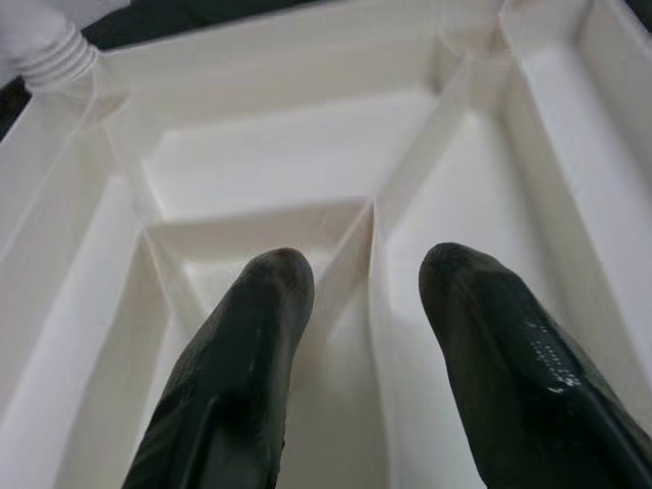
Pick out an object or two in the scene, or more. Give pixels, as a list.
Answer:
- ribs (357, 219)

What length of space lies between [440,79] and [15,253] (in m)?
0.183

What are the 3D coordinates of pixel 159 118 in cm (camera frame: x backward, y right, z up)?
(-21.9, -8.8, 6.6)

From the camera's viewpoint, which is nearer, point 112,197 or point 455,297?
point 455,297

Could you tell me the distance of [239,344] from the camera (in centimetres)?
6.2

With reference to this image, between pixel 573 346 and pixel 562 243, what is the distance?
0.078 metres

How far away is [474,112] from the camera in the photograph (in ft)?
0.565

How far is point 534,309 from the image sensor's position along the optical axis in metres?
0.066

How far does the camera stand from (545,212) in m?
0.134

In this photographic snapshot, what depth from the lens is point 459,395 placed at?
7.8cm

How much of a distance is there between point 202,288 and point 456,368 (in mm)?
102

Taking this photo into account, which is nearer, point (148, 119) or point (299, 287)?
point (299, 287)

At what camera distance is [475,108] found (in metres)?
0.172

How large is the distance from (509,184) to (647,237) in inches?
2.16

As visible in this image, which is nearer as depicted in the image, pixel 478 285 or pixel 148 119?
pixel 478 285

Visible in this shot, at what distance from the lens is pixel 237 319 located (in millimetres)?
66

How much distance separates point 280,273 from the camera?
8.2cm

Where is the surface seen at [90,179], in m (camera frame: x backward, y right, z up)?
(-0.199, -0.113, 0.031)
